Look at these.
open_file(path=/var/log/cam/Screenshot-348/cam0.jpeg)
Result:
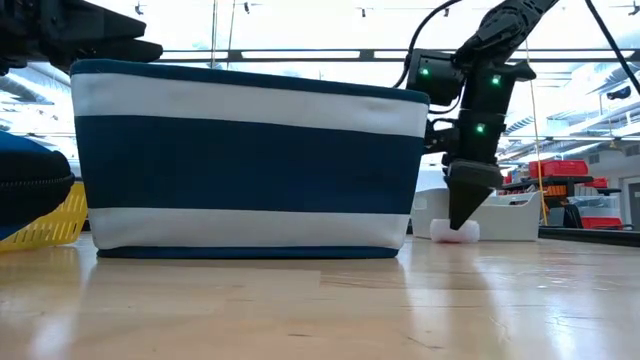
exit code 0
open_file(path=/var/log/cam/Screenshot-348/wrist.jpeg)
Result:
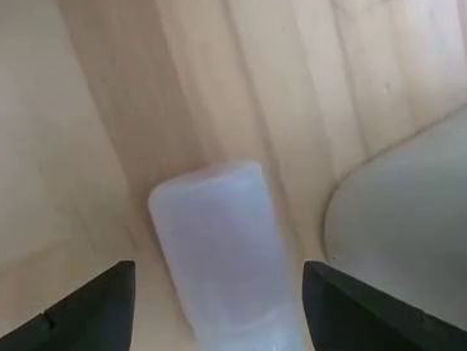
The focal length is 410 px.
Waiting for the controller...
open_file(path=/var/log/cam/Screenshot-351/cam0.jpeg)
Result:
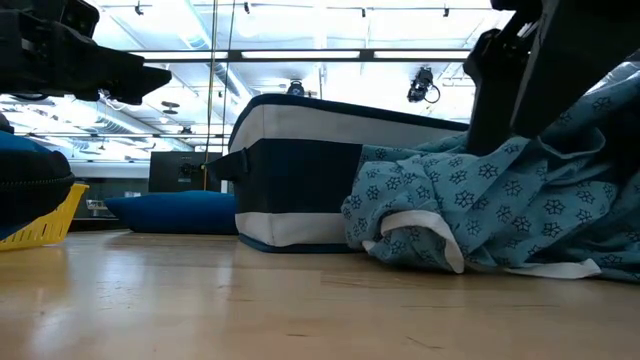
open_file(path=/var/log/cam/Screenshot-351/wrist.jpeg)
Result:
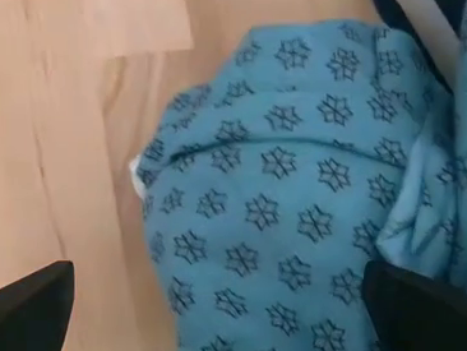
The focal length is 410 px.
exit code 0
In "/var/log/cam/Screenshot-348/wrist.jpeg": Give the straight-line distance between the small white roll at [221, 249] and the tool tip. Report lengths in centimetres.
1.0cm.

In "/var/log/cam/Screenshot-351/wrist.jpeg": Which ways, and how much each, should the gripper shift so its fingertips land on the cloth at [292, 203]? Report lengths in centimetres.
Right: 1.7cm / up: 1.9cm / forward: 0.4cm.

